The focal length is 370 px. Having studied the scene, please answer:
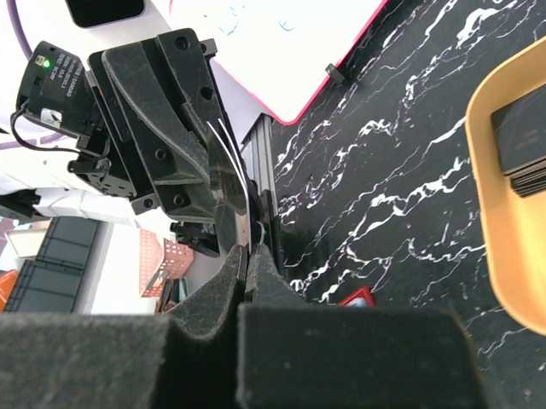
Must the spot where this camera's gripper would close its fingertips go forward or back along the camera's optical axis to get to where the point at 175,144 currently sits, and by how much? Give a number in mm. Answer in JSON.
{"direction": "forward", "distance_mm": 39}

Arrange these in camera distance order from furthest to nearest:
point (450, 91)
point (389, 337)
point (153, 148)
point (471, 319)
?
point (450, 91), point (471, 319), point (153, 148), point (389, 337)

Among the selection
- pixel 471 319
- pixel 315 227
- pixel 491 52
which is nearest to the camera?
pixel 471 319

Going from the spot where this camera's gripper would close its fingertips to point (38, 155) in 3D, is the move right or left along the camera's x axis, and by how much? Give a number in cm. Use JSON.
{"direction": "left", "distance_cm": 23.6}

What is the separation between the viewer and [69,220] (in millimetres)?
2524

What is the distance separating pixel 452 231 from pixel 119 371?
0.324 m

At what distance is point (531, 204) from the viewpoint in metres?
0.256

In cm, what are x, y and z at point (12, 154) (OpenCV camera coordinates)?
(-28.2, -5.4, 39.4)

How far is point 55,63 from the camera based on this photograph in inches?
9.83

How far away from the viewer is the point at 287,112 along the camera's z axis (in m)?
0.599

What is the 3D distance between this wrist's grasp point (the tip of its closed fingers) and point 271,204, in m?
0.486

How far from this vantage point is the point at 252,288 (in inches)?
3.77

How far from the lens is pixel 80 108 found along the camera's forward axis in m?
0.262

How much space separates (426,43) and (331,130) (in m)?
0.166

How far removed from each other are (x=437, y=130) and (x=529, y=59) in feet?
0.358

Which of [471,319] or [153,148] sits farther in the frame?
[471,319]

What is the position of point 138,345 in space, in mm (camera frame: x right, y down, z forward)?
(-12, 12, 31)

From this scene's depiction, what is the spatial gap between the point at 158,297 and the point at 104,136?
71.3cm

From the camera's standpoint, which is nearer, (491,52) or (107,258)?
(491,52)

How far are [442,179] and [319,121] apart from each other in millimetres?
271

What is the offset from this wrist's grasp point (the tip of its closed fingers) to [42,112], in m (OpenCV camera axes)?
(-0.153, -0.084, 0.108)

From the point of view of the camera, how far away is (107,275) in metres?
2.444

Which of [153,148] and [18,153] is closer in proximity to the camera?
[153,148]

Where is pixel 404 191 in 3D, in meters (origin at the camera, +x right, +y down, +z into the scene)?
(0.132, -0.013, 0.372)

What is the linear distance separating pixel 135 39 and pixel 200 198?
0.334 ft

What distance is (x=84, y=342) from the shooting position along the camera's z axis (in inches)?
1.22

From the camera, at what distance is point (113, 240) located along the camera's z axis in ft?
8.579
